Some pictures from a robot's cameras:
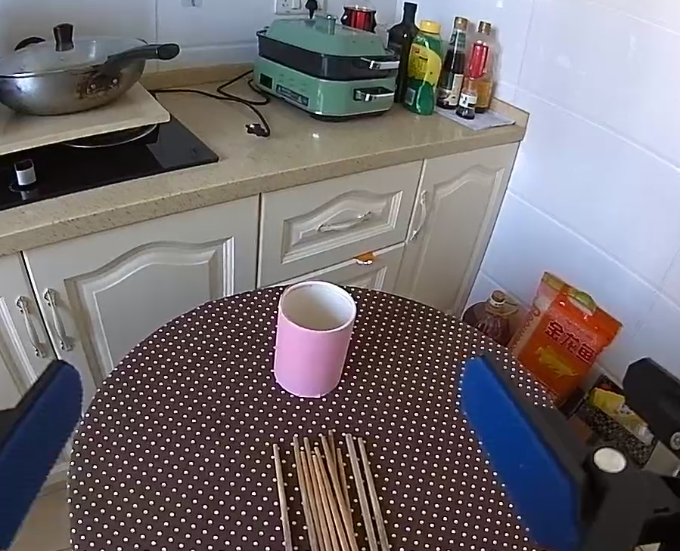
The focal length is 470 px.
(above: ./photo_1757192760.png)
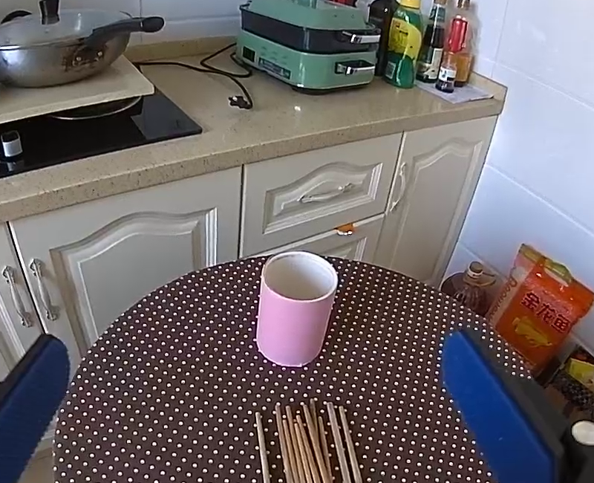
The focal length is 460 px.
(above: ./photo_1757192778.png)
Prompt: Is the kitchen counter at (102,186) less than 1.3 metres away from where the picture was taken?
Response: yes

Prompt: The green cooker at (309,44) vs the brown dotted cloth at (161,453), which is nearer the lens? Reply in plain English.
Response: I'd say the brown dotted cloth.

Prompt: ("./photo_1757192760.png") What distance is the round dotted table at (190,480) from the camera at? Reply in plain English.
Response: Maybe 0.408 metres.

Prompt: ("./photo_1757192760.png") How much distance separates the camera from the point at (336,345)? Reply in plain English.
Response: I'd say 0.475 metres.

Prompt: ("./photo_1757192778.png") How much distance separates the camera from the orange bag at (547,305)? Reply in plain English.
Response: It's roughly 1.137 metres from the lens.

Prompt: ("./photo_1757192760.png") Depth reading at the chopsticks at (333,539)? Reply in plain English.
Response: I'd say 0.376 metres.

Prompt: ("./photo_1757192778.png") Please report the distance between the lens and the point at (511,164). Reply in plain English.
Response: I'd say 1.185 metres.

